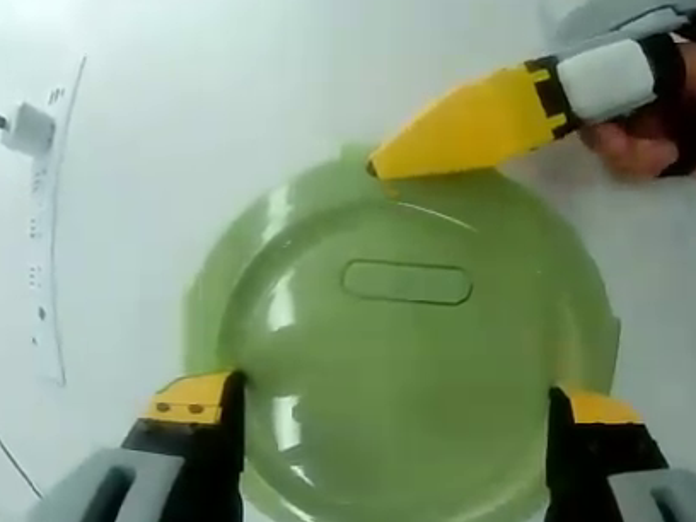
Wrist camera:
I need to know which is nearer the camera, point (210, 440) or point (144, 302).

point (210, 440)

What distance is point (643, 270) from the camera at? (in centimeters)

16.8

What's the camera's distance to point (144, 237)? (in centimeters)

21.2

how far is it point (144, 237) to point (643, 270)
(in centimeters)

32.1

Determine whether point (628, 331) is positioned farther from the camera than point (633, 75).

Yes.

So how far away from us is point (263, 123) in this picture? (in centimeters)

20.3

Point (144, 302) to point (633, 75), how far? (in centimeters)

27.7

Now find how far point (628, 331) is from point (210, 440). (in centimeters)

22.3

